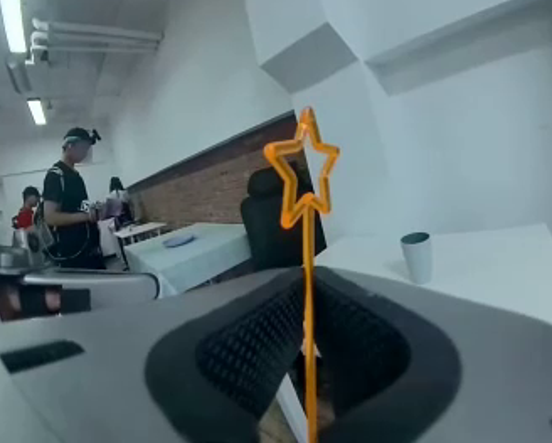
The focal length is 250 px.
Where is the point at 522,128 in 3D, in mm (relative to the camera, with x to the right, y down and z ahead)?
(858, -264, 608)

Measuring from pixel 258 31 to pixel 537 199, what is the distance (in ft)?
4.42

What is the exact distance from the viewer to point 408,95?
863mm

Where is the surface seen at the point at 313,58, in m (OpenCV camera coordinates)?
(0.142, -0.641, 0.861)

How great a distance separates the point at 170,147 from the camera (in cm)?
250.2

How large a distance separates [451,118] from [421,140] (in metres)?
0.15

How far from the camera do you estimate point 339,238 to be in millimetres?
1178

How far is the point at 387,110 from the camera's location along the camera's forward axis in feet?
2.99

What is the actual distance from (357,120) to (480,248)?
62.9 centimetres

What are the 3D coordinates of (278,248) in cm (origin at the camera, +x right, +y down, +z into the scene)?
(1.3, 14.8, 143.9)

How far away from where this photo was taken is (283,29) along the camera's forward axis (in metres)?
0.83

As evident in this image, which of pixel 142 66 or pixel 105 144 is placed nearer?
pixel 142 66

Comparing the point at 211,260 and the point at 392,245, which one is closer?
the point at 392,245

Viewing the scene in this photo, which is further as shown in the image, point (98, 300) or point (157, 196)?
point (157, 196)

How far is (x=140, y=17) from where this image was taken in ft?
6.85

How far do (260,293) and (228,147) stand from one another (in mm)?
1991

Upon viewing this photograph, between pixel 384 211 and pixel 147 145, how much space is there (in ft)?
10.33

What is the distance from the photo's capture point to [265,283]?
0.353 feet

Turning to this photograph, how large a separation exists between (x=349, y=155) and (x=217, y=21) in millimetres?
1418

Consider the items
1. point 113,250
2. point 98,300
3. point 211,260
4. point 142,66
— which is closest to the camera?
point 98,300

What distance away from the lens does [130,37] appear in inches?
81.56

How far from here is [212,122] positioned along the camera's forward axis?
1.78 m

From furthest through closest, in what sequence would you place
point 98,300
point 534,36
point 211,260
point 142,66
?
point 142,66, point 211,260, point 534,36, point 98,300
